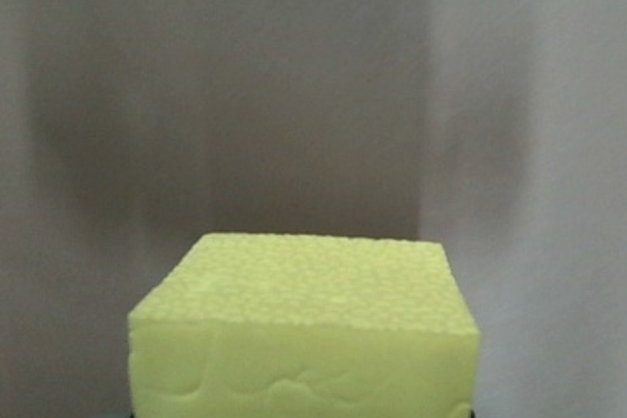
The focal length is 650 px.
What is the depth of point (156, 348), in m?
0.111
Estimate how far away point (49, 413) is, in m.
0.209
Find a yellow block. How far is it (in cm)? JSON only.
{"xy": [304, 365], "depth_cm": 11.2}
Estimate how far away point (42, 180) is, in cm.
19.6
